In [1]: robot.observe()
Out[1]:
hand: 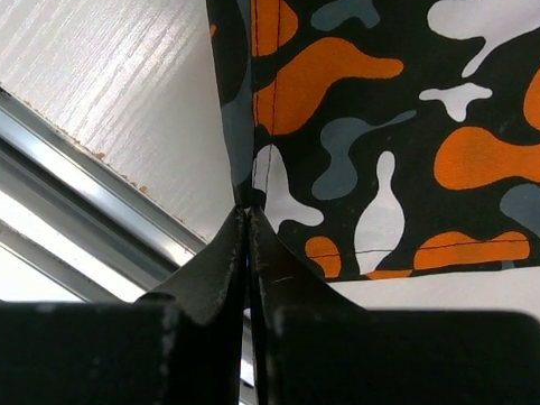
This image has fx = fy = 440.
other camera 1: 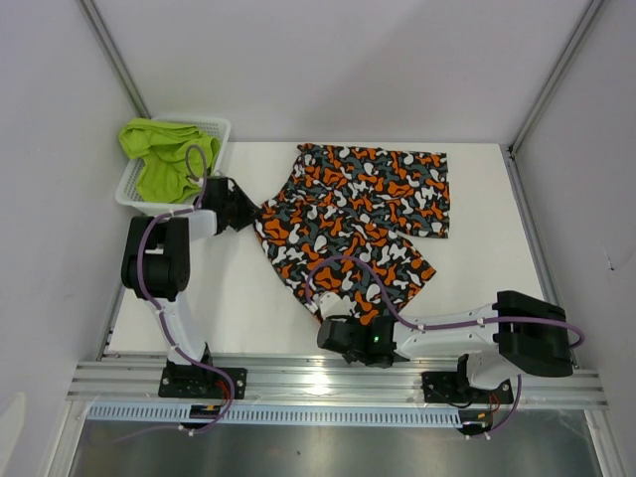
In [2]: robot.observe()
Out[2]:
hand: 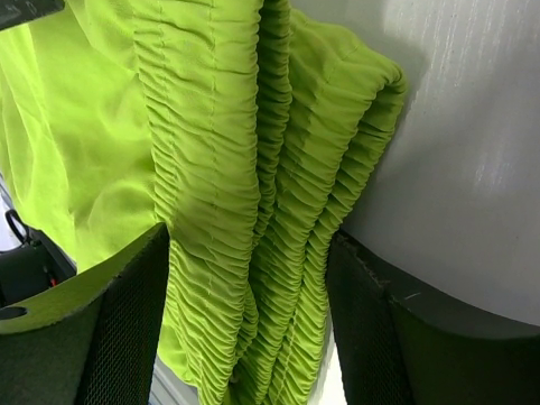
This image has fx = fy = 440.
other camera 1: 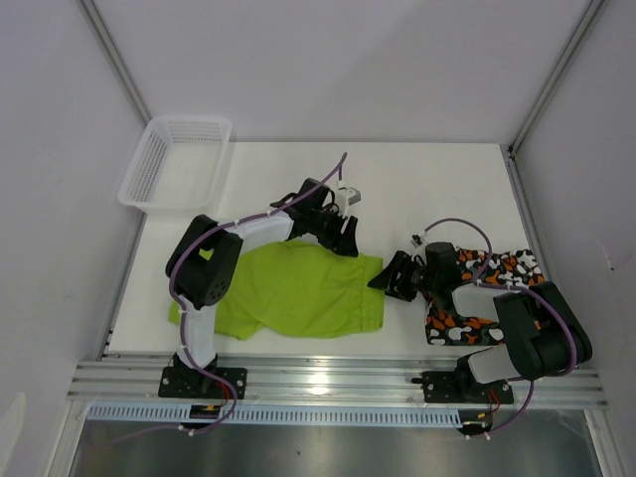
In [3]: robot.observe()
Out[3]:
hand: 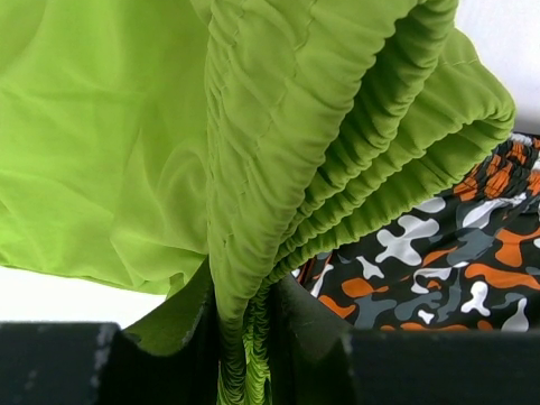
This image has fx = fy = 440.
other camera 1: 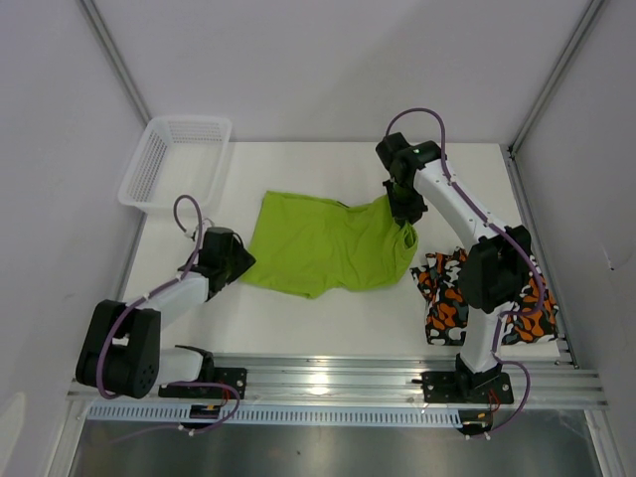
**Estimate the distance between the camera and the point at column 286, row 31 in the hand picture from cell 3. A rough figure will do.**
10 centimetres

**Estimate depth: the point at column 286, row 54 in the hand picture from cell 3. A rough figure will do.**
10 centimetres

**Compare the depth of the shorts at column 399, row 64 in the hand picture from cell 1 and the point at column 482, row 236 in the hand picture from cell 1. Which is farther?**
the point at column 482, row 236 in the hand picture from cell 1

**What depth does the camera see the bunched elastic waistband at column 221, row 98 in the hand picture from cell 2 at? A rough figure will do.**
12 centimetres

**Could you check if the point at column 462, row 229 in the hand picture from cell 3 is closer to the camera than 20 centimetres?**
nope

